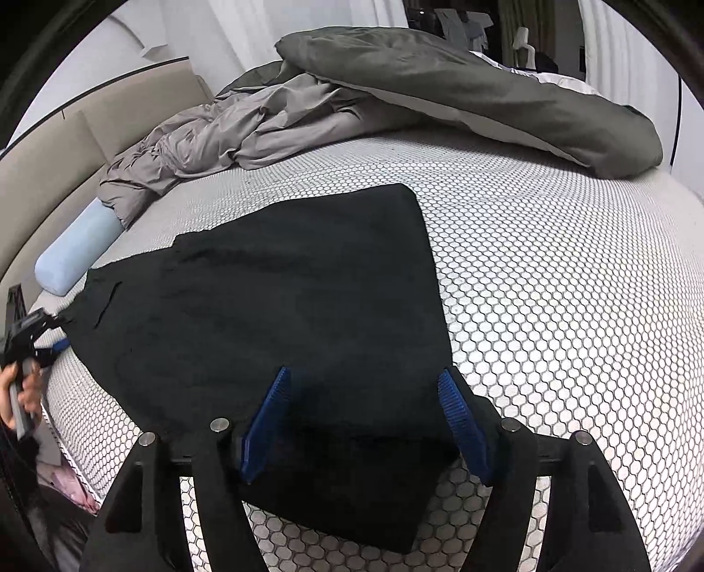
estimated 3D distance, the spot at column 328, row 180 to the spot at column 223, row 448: 382 mm
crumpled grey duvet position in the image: column 396, row 101
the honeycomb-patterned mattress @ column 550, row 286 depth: 178 mm
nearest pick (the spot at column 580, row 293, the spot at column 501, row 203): The spot at column 580, row 293
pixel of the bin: Not found
